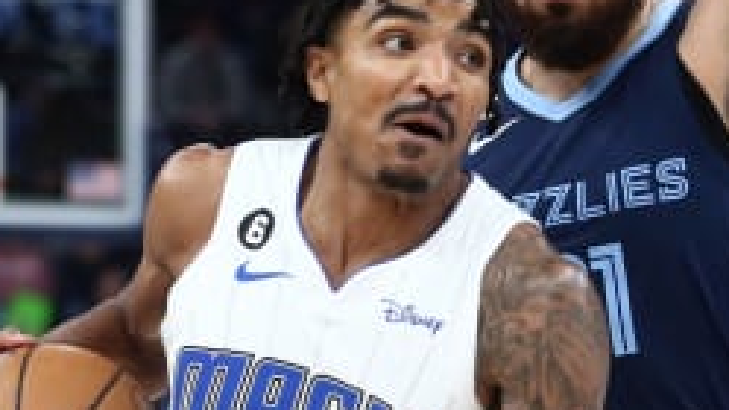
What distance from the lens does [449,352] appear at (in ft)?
18.3

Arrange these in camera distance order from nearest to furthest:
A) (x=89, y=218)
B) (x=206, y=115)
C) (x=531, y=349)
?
1. (x=531, y=349)
2. (x=89, y=218)
3. (x=206, y=115)

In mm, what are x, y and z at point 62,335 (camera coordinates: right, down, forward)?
(-487, 210, 5974)

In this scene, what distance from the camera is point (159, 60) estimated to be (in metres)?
20.3

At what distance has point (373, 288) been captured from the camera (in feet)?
18.5

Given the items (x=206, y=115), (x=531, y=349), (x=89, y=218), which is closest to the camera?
(x=531, y=349)

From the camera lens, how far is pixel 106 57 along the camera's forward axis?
14.7m

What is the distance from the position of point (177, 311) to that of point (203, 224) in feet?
0.51

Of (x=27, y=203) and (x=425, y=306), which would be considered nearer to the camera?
(x=425, y=306)

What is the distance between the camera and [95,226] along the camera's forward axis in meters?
14.4

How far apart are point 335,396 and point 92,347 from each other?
57cm

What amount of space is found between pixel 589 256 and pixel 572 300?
554mm

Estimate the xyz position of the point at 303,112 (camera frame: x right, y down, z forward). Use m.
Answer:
(-0.10, -0.15, 5.99)

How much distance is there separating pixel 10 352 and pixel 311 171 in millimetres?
562

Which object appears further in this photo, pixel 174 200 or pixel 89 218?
pixel 89 218

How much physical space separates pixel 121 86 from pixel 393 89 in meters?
9.22

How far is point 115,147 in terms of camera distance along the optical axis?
48.0ft

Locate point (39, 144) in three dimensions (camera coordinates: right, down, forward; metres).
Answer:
(-1.28, -0.24, 14.61)

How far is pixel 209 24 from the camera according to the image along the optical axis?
19.9m

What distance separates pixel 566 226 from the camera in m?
6.05

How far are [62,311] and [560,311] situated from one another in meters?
12.1

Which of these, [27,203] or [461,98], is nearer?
[461,98]

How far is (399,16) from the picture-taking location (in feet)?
18.4
